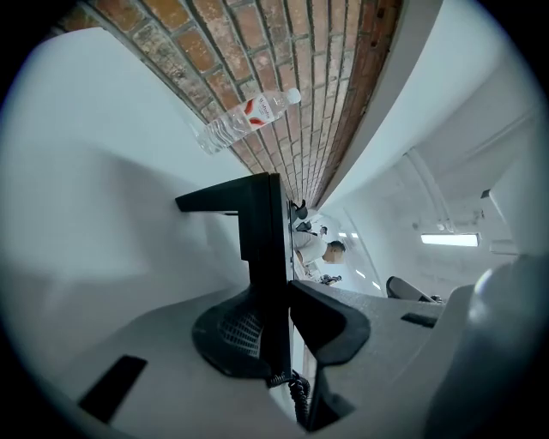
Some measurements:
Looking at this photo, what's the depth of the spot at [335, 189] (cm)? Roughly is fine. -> Looks like 149 centimeters.
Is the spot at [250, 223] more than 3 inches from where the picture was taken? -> Yes
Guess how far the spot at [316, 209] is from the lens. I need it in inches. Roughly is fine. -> 121 inches from the camera.
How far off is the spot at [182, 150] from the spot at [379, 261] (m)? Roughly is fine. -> approx 3.94 meters
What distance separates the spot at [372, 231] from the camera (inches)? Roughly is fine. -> 109 inches or so.
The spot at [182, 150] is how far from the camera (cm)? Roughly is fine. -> Somewhere near 16 centimeters.
